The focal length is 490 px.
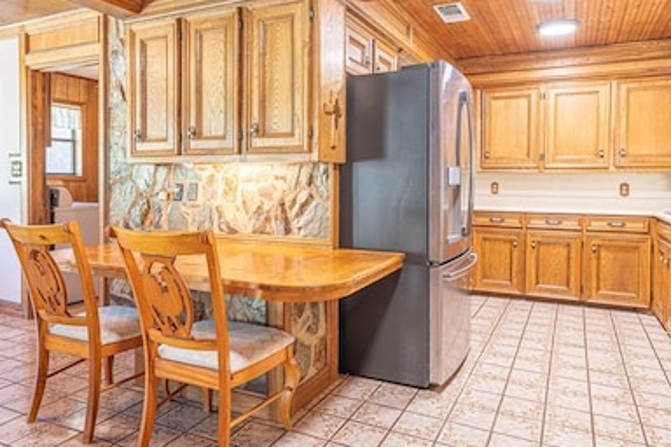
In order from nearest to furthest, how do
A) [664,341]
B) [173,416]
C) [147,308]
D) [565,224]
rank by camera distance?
[147,308] < [173,416] < [664,341] < [565,224]

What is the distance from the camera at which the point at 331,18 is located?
278 cm

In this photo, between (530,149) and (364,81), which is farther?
(530,149)

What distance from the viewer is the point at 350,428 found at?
2525mm

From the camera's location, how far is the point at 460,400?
112 inches

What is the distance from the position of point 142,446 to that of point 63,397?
969 mm

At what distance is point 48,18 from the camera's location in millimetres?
3998

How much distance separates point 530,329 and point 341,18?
293 centimetres

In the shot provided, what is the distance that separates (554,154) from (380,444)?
3.91 meters

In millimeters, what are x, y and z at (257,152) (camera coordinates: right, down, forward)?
(-457, -423, 2864)

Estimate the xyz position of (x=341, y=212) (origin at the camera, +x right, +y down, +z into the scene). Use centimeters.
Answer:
(4, -8, 309)

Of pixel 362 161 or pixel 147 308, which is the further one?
pixel 362 161

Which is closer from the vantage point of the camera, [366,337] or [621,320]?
[366,337]

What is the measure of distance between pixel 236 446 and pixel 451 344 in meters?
1.41

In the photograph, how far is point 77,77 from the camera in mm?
5871

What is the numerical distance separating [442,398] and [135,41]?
2.95 m

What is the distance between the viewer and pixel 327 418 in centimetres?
263

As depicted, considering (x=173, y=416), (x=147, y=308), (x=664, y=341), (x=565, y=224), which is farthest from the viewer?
(x=565, y=224)

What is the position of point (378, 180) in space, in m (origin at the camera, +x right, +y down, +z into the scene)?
(0.26, -0.27, 2.98)

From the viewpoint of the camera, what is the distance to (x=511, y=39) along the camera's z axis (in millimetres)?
4564

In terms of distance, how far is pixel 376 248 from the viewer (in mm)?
2996

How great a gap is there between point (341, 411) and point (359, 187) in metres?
1.27

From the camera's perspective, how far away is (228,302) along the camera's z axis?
2.81 meters
